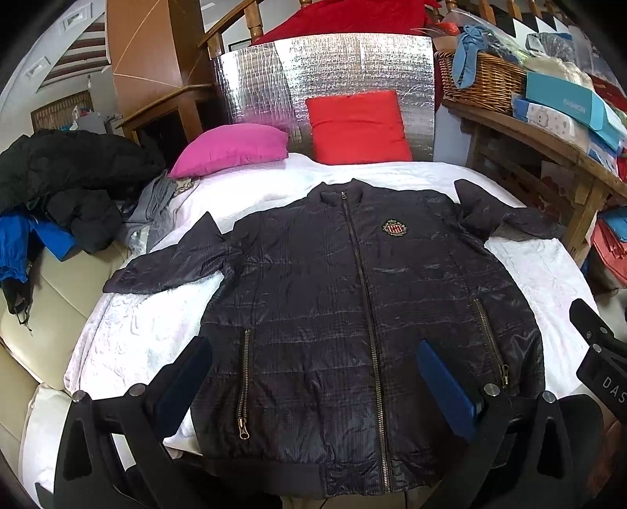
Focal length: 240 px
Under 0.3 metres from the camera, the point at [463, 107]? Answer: No.
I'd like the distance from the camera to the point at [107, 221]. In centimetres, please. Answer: 47.9 centimetres.
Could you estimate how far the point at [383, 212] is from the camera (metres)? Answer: 0.491 metres.
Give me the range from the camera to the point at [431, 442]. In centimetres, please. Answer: 18.9 centimetres.
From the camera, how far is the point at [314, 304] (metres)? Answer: 0.340 metres.
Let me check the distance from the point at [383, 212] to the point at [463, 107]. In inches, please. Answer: 28.7 inches.
